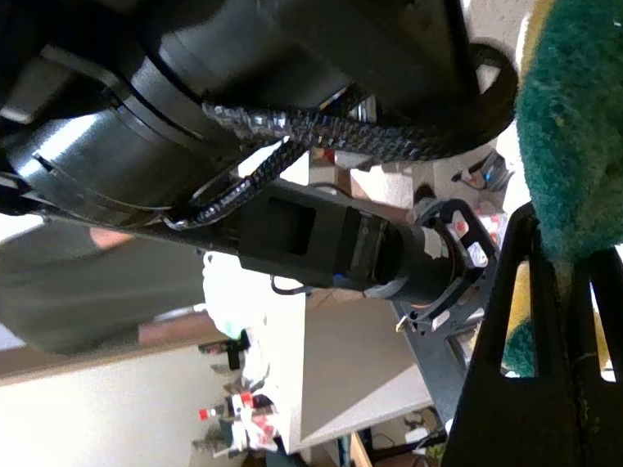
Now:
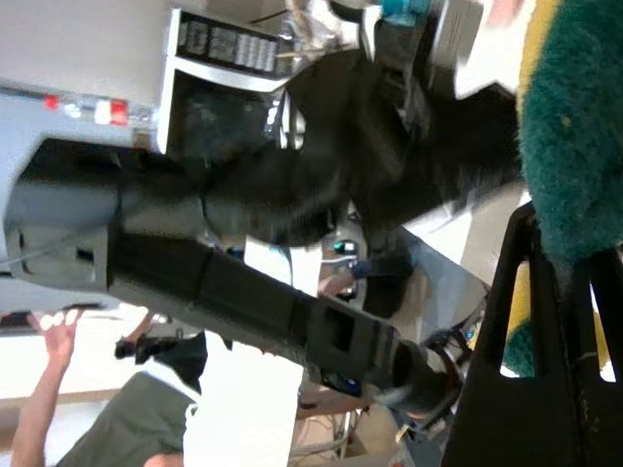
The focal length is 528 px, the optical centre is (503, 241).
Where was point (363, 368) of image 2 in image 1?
[331, 271]
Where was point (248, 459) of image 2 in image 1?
[269, 306]
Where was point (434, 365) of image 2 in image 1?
[433, 249]
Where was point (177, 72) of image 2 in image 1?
out of view
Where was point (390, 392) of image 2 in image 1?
[380, 286]
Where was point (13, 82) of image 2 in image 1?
out of view
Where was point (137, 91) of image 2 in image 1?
out of view
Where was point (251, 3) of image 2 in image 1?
out of view
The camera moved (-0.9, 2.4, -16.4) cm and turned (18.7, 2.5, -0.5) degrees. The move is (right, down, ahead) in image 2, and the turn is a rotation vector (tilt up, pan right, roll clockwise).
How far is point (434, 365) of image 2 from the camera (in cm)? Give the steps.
Match in image 1: (433, 249)
Lens distortion: small
Without the rotation = (433, 249) rotated by (-18.7, -2.5, 0.5) degrees = (403, 429)
Shift in y = 429 - 365 = 64 px
Pixels from centre = 429 - 241 = 188 px
Depth = (focal length * move down - pixels from centre * move ahead) / shift = (528 * 2.4 - 188 * (-16.4)) / 64 = (1267.2 - (-3083.2)) / 64 = 4350.4 / 64 = 68.0 cm
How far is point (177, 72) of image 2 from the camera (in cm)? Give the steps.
Match in image 1: out of view, so can't triangulate
Depth by eye ~ 114.4 cm
